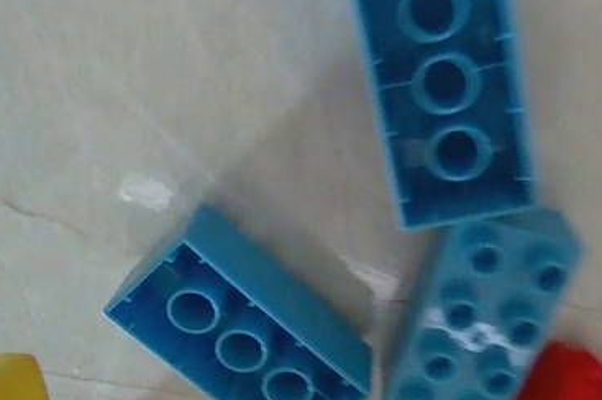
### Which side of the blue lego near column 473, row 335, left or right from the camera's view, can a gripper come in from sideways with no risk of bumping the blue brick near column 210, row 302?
right

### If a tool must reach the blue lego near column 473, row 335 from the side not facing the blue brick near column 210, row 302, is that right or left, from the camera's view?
right

